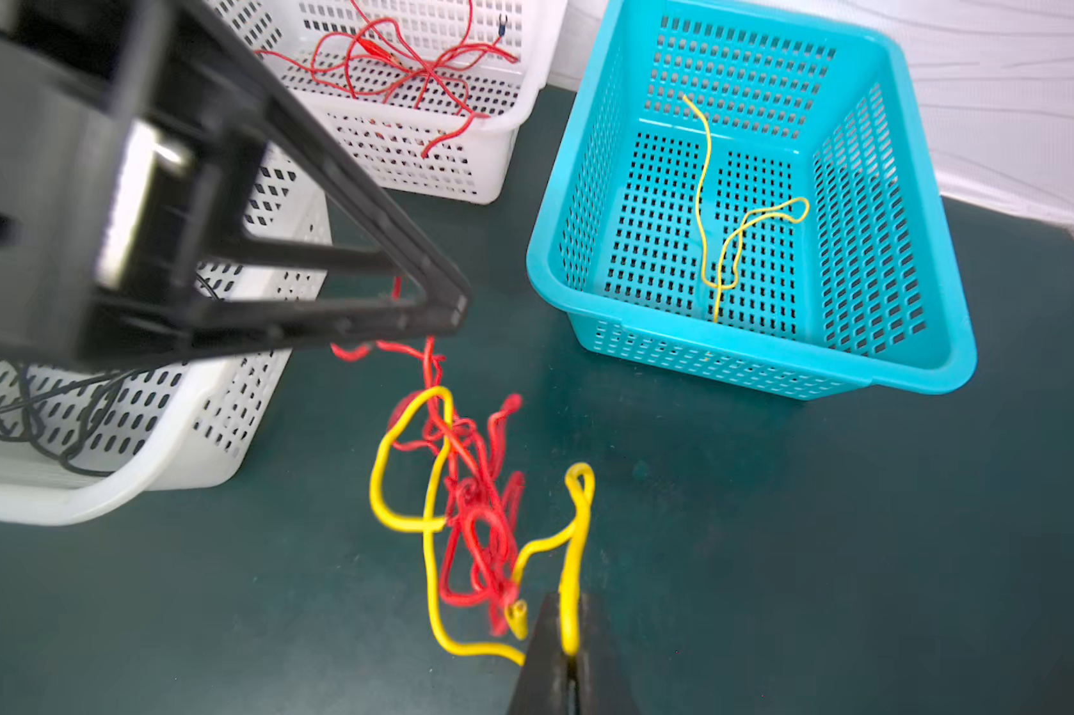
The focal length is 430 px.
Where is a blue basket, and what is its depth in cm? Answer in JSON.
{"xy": [846, 310], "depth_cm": 33.6}
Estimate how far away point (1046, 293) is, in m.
0.41
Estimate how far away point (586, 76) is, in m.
0.33
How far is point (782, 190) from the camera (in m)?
0.44
